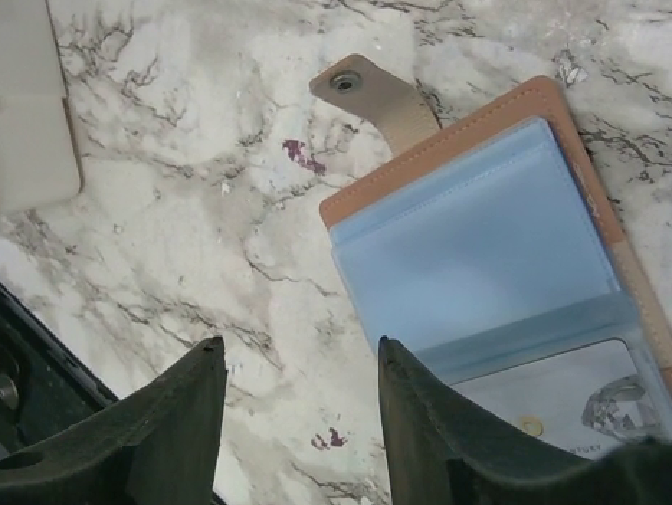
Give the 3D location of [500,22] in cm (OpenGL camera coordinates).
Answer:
(5.4, 7.6, -19.1)

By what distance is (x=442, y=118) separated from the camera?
20.9 cm

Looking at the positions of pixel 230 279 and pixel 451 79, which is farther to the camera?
pixel 230 279

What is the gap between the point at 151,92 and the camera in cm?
29.5

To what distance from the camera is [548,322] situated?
0.186 meters

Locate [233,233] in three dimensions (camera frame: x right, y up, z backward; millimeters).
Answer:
(-50, 9, -278)

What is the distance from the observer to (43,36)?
1.080ft

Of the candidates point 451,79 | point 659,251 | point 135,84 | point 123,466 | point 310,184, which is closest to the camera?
point 123,466

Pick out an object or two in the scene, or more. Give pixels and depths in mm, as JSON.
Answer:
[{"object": "pale printed credit card", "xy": [564, 394], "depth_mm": 187}]

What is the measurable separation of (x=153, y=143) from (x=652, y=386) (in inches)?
9.97

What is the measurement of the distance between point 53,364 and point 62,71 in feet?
0.697

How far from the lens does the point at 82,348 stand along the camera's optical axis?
38.1 cm

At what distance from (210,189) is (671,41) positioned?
19.9 cm

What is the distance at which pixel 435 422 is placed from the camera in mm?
87

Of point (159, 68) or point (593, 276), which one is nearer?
point (593, 276)

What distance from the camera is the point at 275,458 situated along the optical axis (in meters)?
0.290

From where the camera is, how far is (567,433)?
18.8 cm

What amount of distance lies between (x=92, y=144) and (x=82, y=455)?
29.6cm
